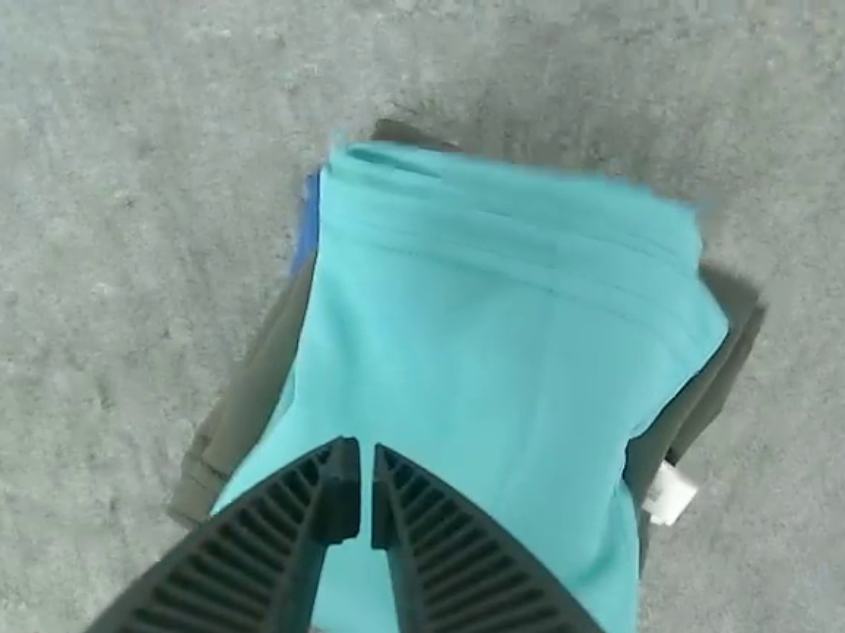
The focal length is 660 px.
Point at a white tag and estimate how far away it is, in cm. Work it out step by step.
Location: (668, 502)
Edge pixels: (652, 523), (681, 474)
Span in the image = sqrt((681 - 652)^2 + (523 - 474)^2) = 57 px
True span: about 1.8 cm
Distance = focal length * true span / span in the image = 660 * 1.8 / 57 = 20.8 cm
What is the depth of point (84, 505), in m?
0.287
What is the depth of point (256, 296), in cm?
28.9
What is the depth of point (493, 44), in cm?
29.2
